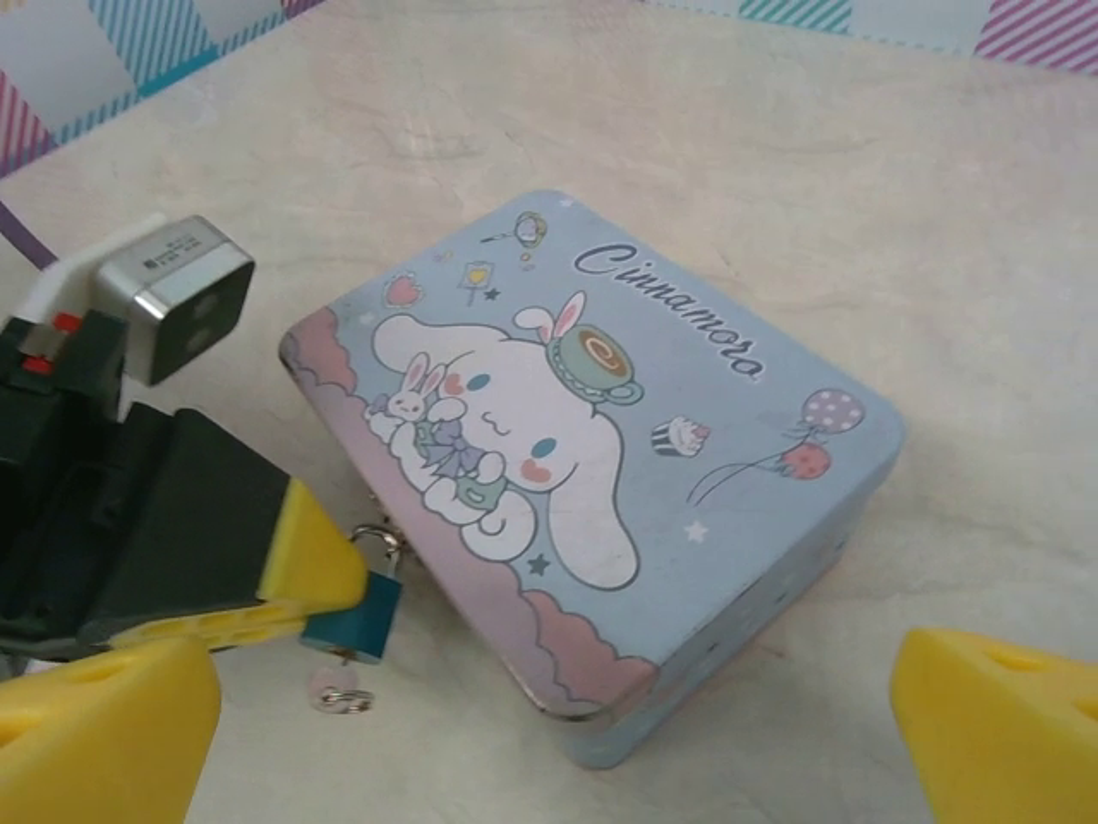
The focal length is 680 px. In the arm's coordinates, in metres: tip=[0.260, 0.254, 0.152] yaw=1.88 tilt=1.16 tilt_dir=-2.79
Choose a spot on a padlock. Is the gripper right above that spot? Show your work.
Padlock: pixel (357, 618)
Spot straight below the gripper: below the image
Error right in the image ≈ -0.065 m
Error up in the image ≈ 0.047 m
Image right, in the arm's axes = (cos(yaw), sin(yaw)) = (cos(1.88), sin(1.88)) = (-0.304, 0.953)
Image up, in the arm's axes = (-sin(yaw), cos(yaw)) = (-0.953, -0.304)
Move = error right × image right + error up × image up = -0.065 × (-0.304, 0.953) + 0.047 × (-0.953, -0.304) = (-0.025, -0.076) m
Goal = tip + move = (0.260, 0.254) + (-0.025, -0.076) = (0.235, 0.178) m
Distance to move = √((-0.025)² + (-0.076)²) = 0.080 m
Lined up (within 0.02 m)? 0.080 ≥ 0.02, so no
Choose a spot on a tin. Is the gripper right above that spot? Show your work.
Tin: pixel (601, 430)
Spot straight below the gripper: below the image
Error right in the image ≈ 0.009 m
Error up in the image ≈ 0.092 m
Image right, in the arm's axes = (cos(yaw), sin(yaw)) = (cos(1.88), sin(1.88)) = (-0.304, 0.953)
Image up, in the arm's axes = (-sin(yaw), cos(yaw)) = (-0.953, -0.304)
Move = error right × image right + error up × image up = 0.009 × (-0.304, 0.953) + 0.092 × (-0.953, -0.304) = (-0.090, -0.019) m
Goal = tip + move = (0.260, 0.254) + (-0.090, -0.019) = (0.170, 0.235) m
Distance to move = √((-0.090)² + (-0.019)²) = 0.092 m
Lined up (within 0.02 m)? 0.092 ≥ 0.02, so no
